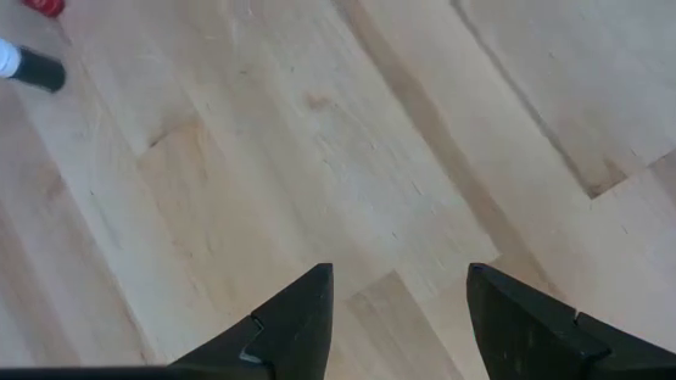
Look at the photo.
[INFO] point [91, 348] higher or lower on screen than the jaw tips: lower
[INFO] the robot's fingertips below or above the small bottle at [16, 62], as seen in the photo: below
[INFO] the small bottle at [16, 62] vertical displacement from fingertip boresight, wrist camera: 2.4 inches up
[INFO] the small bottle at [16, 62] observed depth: 7.7 inches
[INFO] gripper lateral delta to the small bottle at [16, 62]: 7.4 inches to the left
